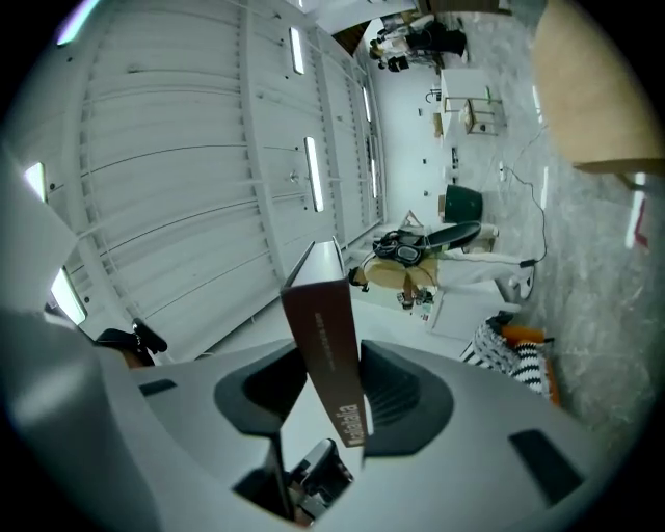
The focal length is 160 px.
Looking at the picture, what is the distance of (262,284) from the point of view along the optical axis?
6.408 feet

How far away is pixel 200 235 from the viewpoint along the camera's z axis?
1.24 meters

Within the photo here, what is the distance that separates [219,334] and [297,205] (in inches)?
78.11

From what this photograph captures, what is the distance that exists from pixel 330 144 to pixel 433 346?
3.39 meters

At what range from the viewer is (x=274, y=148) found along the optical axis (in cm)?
174.7

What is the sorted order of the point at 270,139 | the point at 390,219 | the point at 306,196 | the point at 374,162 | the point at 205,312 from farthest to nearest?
the point at 390,219
the point at 374,162
the point at 306,196
the point at 270,139
the point at 205,312

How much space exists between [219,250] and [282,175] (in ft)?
4.18

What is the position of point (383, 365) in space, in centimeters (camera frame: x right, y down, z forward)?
(2.7, 5.8, 7.6)

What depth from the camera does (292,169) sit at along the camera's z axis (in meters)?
2.07

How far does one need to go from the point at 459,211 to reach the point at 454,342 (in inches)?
72.16

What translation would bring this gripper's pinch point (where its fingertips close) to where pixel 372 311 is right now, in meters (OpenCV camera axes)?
(0.407, 0.493, 1.531)

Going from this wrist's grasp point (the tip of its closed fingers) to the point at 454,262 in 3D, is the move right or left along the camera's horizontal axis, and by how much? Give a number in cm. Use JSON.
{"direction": "right", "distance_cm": 79.1}

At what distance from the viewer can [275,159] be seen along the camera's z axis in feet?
5.91

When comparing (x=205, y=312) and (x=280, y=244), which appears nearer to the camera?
(x=205, y=312)

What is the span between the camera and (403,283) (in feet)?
3.49

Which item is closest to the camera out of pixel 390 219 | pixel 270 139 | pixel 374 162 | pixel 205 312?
pixel 205 312

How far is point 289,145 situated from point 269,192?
90.5cm

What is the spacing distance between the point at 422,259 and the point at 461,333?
2.618 feet

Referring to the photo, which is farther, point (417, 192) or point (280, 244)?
point (417, 192)

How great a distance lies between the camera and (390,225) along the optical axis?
4.76 metres

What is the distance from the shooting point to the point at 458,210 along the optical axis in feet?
6.27

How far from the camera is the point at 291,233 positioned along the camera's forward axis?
226.4 cm

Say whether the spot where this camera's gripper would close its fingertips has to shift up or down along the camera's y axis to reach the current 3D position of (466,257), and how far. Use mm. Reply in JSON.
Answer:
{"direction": "up", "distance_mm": 77}

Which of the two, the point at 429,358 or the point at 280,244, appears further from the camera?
the point at 280,244

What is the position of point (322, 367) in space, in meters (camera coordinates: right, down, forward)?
(-0.008, 0.068, 0.089)

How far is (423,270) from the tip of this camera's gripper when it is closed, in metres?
1.06

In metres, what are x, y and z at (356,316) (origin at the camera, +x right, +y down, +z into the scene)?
(0.226, 0.589, 1.606)
